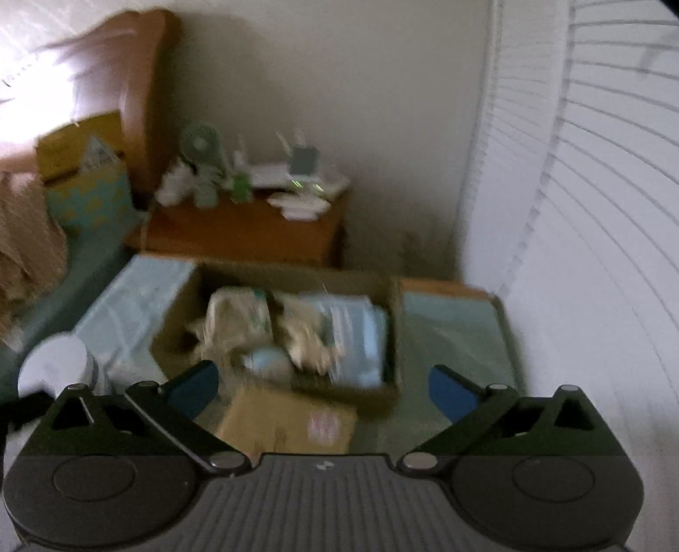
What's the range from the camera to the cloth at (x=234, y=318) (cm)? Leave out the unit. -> 28.5
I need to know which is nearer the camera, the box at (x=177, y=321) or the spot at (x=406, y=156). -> box at (x=177, y=321)
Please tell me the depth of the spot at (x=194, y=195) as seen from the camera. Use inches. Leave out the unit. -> 31.9
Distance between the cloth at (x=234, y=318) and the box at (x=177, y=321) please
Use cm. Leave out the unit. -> 6.8
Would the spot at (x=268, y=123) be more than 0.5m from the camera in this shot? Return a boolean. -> True
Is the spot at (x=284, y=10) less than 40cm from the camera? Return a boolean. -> False
